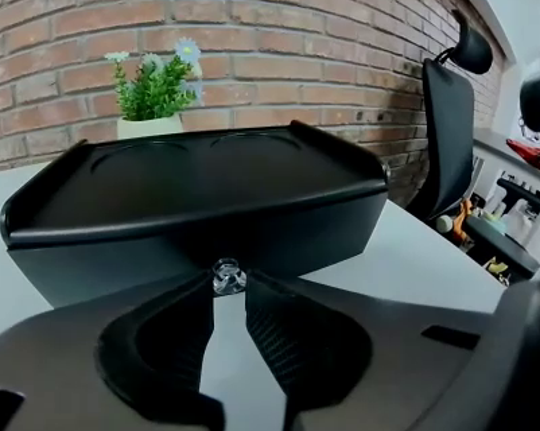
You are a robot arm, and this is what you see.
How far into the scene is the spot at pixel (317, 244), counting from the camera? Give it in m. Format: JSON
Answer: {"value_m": 0.152}
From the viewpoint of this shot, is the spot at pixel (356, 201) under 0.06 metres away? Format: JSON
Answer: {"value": false}
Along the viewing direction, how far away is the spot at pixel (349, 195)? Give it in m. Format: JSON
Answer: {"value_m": 0.134}
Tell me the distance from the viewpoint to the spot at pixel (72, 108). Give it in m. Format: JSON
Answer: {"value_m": 0.249}
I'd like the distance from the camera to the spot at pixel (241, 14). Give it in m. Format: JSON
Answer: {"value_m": 0.291}
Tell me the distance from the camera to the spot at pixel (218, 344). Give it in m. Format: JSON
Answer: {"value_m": 0.122}
